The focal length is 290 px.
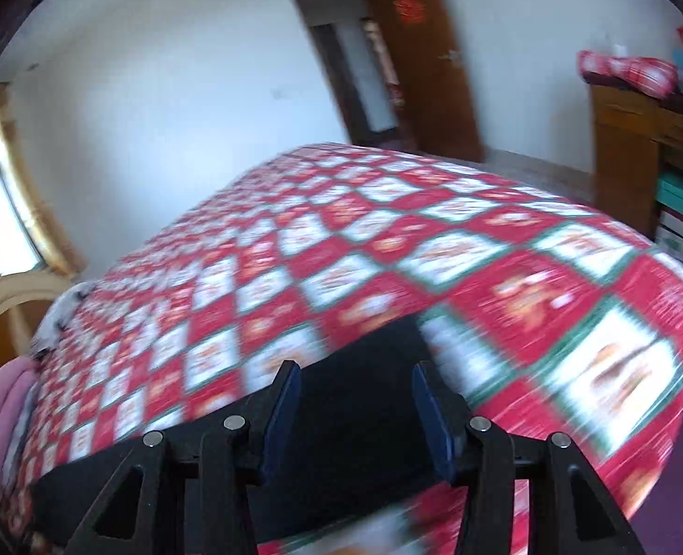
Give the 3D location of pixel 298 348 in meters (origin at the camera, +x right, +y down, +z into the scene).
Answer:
(-0.042, 0.068, 0.270)

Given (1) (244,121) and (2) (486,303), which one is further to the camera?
(1) (244,121)

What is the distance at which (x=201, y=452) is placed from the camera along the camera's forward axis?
0.059 meters

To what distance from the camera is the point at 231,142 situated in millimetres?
2029

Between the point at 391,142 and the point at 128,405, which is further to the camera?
the point at 391,142

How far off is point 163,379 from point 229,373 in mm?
147

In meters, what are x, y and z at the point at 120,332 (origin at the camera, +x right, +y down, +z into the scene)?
(-0.549, 0.125, 0.543)

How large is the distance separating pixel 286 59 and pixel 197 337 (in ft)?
7.950

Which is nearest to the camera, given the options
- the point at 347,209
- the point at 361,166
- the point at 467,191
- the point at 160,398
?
the point at 160,398

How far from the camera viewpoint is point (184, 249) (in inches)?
31.26

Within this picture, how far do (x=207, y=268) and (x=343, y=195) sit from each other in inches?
13.32

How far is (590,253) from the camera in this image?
0.577ft

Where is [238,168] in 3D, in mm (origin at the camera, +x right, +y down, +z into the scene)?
(-855, -910, 2159)

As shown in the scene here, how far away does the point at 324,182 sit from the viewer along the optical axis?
0.754 meters

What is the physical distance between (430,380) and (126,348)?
0.632 m

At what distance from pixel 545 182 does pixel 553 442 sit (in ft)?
7.052

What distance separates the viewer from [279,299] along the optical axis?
373mm

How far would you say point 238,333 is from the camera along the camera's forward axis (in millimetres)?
349

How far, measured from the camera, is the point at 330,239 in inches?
18.43

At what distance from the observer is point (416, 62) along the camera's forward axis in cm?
196.9

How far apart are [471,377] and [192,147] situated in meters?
2.447

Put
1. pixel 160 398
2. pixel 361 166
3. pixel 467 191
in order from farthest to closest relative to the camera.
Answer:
1. pixel 361 166
2. pixel 467 191
3. pixel 160 398

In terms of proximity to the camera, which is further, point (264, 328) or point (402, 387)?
point (264, 328)
